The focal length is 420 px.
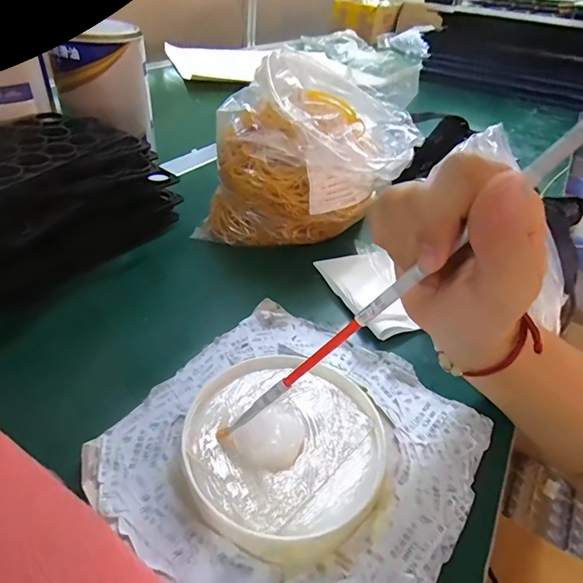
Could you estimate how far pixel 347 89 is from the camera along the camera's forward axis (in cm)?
44.4

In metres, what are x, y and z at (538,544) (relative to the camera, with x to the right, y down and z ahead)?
(0.365, 0.374, 0.627)

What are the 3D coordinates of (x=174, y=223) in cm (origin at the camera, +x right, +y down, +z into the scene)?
(-12.6, -7.4, 45.8)

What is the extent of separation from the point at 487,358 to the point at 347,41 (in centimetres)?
139.7

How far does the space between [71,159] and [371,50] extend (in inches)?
49.08

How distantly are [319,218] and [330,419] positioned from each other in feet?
0.69

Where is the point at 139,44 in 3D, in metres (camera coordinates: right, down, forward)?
(-0.179, -0.290, 0.495)

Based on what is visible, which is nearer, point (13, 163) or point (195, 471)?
point (195, 471)

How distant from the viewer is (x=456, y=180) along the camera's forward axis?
15.6cm

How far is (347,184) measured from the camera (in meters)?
0.40

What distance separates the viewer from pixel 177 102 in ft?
2.85

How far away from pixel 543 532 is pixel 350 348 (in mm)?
647

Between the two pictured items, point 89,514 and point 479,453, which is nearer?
point 89,514

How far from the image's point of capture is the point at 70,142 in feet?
1.21

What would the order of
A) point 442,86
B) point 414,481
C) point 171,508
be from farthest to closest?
point 442,86, point 414,481, point 171,508

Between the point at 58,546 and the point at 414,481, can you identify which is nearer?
the point at 58,546

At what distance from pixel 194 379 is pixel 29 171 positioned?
0.20 meters

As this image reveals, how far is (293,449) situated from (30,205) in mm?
268

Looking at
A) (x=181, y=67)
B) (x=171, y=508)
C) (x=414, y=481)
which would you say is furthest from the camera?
(x=181, y=67)

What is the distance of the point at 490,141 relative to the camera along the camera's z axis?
40.1cm

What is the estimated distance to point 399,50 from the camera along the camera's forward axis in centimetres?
147.5

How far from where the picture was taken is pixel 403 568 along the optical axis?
21.6 cm

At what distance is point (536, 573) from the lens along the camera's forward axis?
0.63 m
